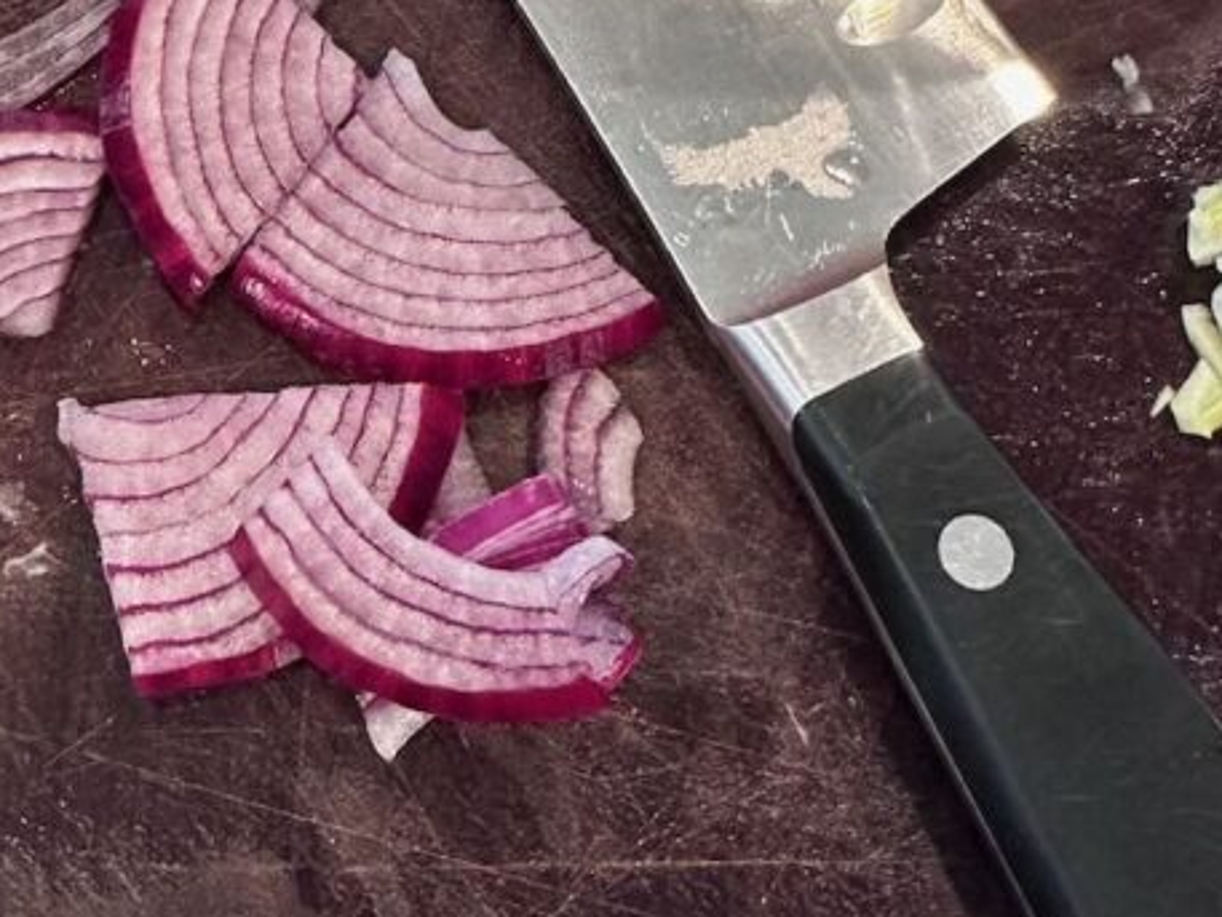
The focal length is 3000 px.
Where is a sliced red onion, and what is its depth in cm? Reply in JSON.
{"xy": [434, 255], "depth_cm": 28.8}
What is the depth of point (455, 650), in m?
0.270
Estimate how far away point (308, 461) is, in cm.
28.0
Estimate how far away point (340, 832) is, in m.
0.268
